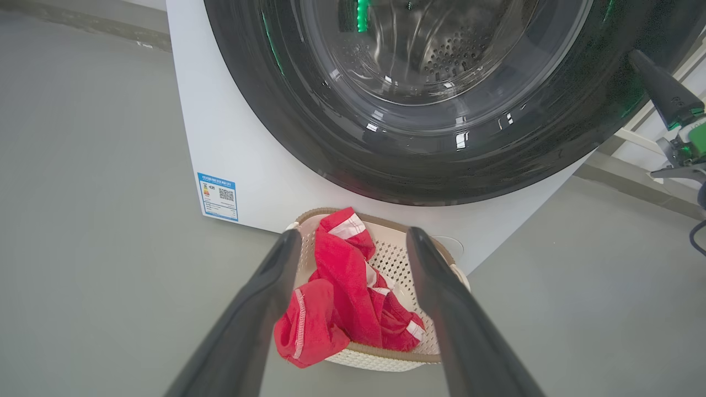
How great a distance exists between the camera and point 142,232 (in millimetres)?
530

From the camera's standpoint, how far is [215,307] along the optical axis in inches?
18.46

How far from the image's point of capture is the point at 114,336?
0.40m

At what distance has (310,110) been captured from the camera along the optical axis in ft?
1.16

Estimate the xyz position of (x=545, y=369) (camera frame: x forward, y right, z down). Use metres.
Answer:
(0.545, 0.397, 0.331)

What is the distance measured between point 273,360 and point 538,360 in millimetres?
542

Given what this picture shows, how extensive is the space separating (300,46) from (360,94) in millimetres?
98

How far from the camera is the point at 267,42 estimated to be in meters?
0.30

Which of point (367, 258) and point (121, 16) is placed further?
point (121, 16)

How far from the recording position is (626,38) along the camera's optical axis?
0.832 feet

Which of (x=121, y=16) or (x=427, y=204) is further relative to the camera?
(x=121, y=16)

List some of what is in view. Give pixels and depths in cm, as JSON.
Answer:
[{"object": "blue sticker", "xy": [217, 197], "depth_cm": 52.7}, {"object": "basket", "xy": [385, 352], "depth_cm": 33.8}, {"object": "washing machine door", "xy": [441, 160], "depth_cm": 37.8}]

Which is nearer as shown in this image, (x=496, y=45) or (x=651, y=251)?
(x=496, y=45)

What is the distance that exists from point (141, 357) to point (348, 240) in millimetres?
375

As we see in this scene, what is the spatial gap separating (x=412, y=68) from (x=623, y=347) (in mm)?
847

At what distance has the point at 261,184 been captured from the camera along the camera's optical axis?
488 mm

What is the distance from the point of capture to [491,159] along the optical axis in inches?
14.29

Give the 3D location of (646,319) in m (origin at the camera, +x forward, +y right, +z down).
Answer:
(0.725, 0.838, 0.311)
